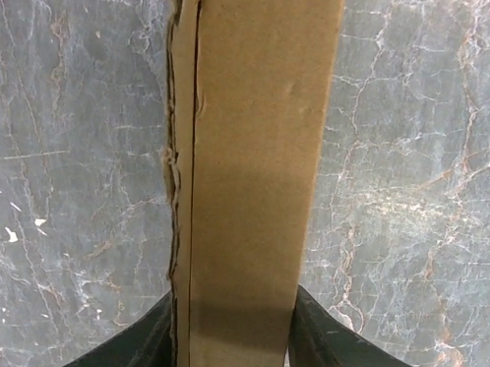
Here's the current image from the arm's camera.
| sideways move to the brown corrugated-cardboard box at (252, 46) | right 0.4 cm |
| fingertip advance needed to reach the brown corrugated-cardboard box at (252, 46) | 0.8 cm |
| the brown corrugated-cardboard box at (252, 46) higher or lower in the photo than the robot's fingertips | higher |
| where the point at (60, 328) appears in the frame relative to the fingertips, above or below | below |
